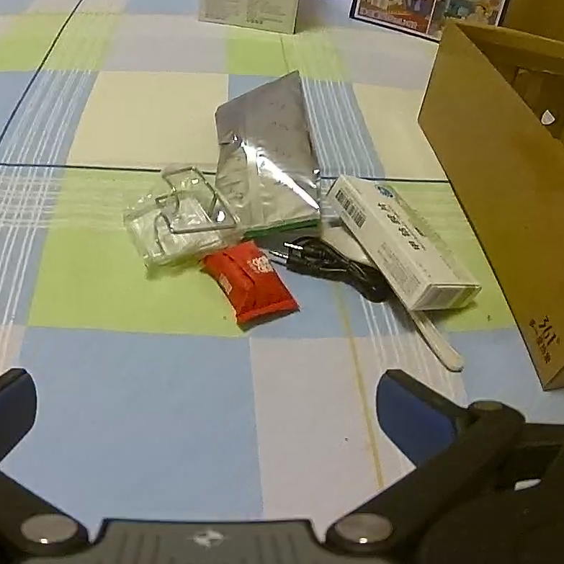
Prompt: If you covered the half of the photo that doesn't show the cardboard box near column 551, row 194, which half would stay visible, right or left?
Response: right

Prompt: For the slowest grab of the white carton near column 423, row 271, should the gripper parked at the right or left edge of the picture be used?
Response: left

